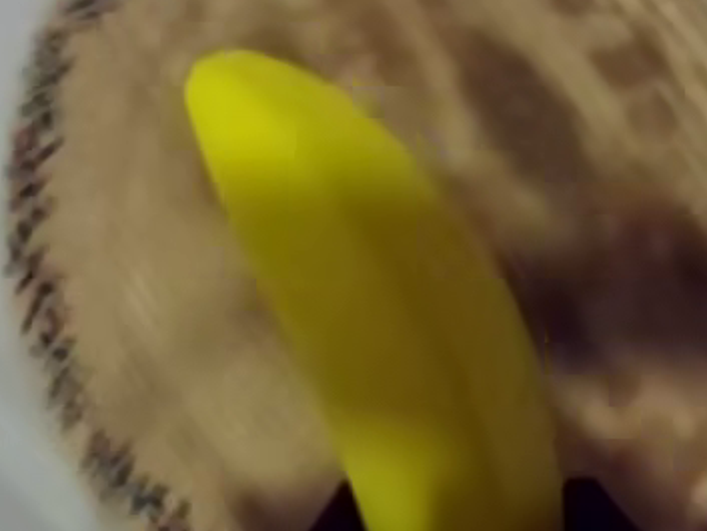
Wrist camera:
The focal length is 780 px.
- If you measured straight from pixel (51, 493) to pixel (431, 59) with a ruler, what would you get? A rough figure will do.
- 251 millimeters
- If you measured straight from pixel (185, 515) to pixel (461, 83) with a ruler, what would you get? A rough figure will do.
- 190 millimeters
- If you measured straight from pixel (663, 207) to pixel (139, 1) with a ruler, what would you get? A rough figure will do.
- 193 millimeters
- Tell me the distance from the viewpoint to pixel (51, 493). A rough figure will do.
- 325 millimeters
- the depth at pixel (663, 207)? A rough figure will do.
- 211 millimeters
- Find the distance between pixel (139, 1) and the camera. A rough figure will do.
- 263 millimeters
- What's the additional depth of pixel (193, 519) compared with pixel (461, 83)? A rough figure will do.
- 58 millimeters
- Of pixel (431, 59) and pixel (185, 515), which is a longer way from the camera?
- pixel (185, 515)
